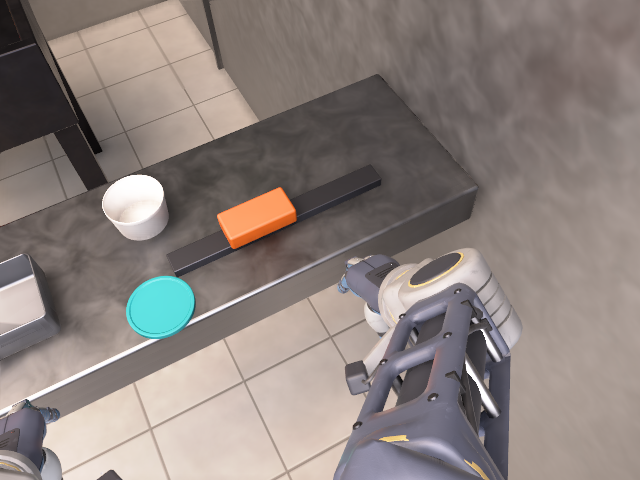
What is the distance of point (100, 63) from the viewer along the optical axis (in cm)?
267.0

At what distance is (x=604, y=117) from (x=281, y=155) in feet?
1.88

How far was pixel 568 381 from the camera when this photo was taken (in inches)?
41.91

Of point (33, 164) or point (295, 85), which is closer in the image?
point (295, 85)

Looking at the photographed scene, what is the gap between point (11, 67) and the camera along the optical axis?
1.28 metres

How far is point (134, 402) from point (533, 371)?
3.875 ft

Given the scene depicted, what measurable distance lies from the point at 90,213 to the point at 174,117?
1.49m

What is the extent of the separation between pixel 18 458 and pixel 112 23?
275.9 centimetres

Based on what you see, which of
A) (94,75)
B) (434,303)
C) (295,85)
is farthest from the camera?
(94,75)

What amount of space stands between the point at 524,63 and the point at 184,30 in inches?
89.86

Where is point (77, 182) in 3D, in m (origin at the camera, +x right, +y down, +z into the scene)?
(-0.930, -0.220, 2.287)

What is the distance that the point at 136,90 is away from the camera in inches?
100.80

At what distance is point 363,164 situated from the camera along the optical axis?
1.09m

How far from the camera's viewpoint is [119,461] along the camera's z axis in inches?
66.90

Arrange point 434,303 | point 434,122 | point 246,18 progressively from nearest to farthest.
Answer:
point 434,303 → point 434,122 → point 246,18

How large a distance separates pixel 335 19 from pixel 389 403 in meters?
1.08

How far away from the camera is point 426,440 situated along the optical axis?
25.0cm

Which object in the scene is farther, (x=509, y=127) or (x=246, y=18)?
(x=246, y=18)

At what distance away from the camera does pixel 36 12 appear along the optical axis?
265.5 cm

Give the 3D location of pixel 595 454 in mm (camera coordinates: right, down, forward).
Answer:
(502, 391, 1087)

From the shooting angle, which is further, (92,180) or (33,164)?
(33,164)

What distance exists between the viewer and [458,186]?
41.52 inches

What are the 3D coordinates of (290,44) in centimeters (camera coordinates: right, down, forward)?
(-8.2, -54.6, 166.6)
